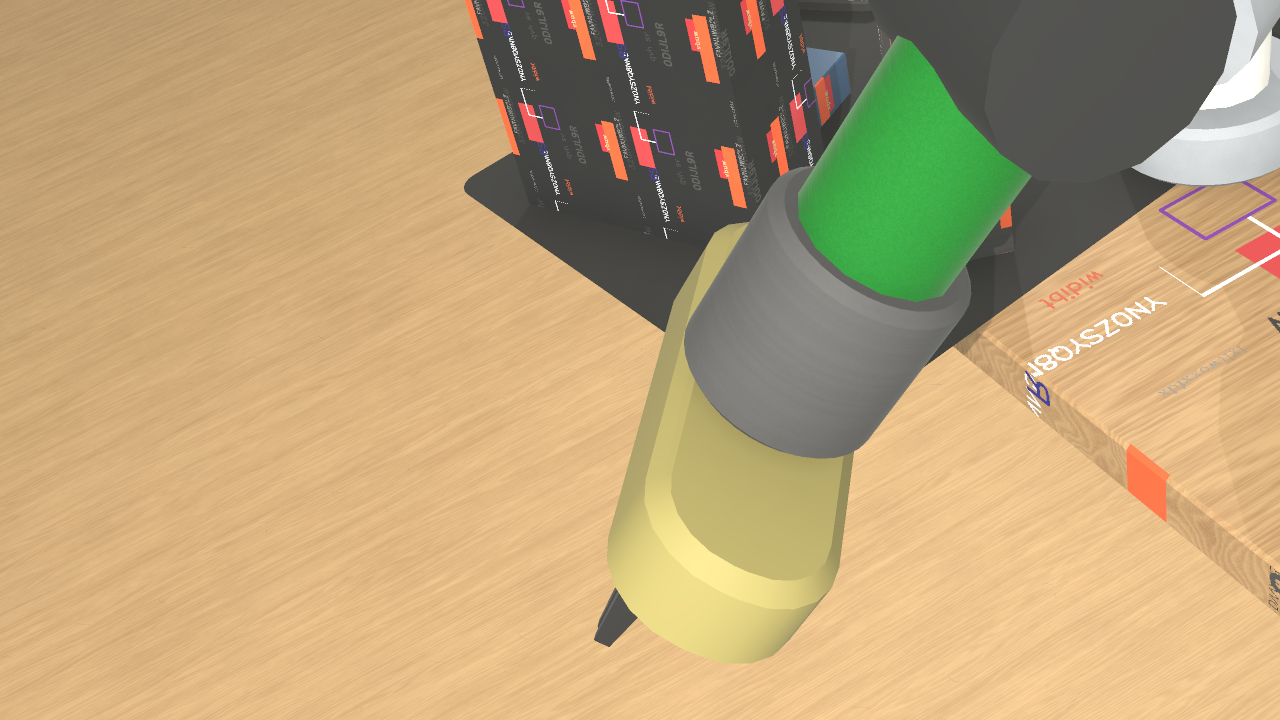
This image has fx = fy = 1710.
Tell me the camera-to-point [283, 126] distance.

8.3 feet

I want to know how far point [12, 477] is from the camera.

6.7 feet

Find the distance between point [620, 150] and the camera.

2.9 feet

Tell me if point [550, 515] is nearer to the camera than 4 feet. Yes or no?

No

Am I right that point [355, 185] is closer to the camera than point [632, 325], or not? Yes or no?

No

